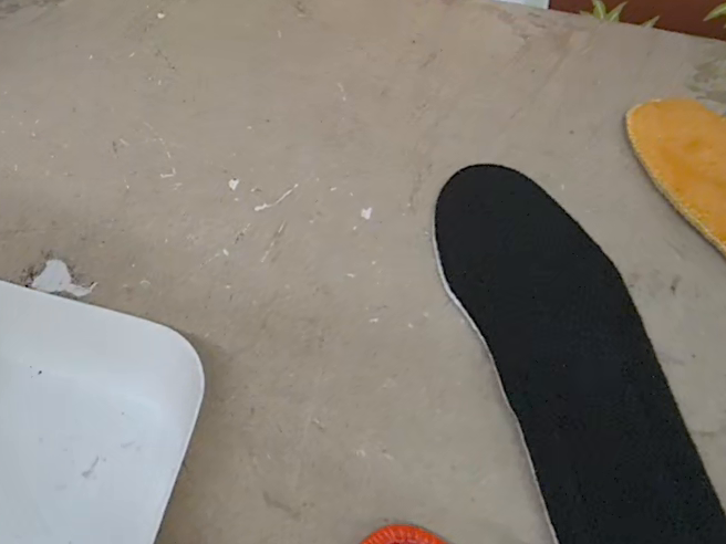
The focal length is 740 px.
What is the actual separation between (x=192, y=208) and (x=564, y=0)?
32.9cm

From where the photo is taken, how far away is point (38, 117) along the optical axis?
0.41 metres

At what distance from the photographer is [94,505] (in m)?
0.27

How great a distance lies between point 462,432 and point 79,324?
165 millimetres

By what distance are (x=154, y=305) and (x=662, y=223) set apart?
0.26m

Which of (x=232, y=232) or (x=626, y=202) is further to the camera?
(x=626, y=202)

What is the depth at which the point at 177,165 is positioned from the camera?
406 millimetres

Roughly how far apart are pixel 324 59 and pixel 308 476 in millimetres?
274

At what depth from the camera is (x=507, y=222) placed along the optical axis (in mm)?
411

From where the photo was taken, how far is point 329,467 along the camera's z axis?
31.1 cm

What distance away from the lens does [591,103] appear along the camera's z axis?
50.1 cm

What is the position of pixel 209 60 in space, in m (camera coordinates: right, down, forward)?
(-0.099, -0.127, 0.472)

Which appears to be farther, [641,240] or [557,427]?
[641,240]

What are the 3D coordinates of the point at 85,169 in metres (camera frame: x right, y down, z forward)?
(-0.152, -0.053, 0.389)

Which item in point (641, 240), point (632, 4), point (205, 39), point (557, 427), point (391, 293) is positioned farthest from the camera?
point (632, 4)

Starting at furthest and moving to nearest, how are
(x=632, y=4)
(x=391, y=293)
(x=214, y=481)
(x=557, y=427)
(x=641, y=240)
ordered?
(x=632, y=4) > (x=641, y=240) > (x=391, y=293) > (x=557, y=427) > (x=214, y=481)

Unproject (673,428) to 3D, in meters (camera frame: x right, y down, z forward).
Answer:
(0.117, 0.059, 0.350)

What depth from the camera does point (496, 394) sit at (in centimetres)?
35.2

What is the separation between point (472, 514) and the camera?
0.31 metres

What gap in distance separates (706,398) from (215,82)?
292mm

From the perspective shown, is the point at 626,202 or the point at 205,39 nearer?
the point at 626,202

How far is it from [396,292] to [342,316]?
0.102ft

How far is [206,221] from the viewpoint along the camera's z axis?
0.38m
